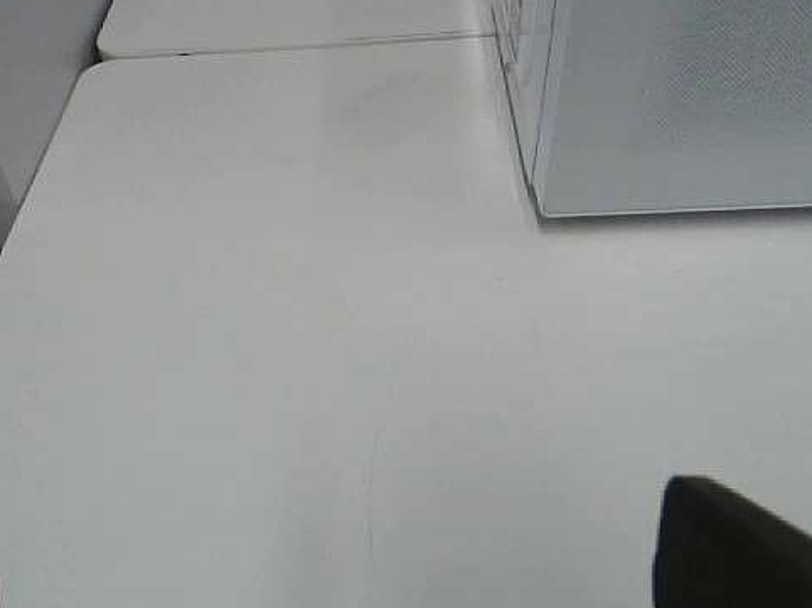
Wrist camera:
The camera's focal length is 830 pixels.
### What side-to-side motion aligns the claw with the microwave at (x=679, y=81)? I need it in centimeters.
right by 20.1

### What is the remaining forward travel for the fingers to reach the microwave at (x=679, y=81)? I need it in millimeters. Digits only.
362

